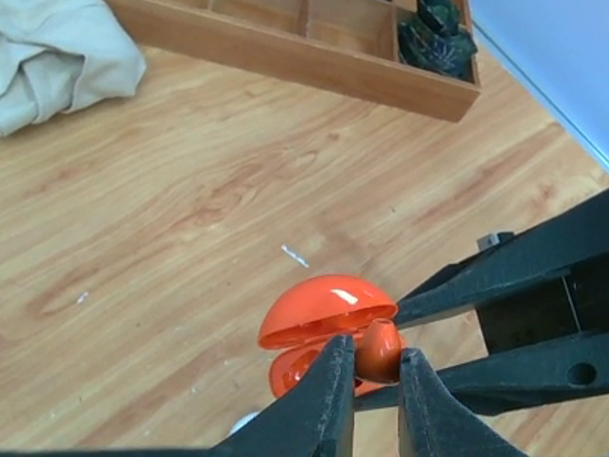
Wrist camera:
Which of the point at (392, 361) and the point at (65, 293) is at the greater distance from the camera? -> The point at (65, 293).
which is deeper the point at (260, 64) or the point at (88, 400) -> The point at (260, 64).
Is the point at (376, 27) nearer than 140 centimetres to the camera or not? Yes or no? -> Yes.
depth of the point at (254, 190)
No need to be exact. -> About 50 centimetres.
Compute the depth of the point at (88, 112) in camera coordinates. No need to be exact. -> About 50 centimetres.
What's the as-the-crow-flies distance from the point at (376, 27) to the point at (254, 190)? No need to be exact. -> About 23 centimetres.
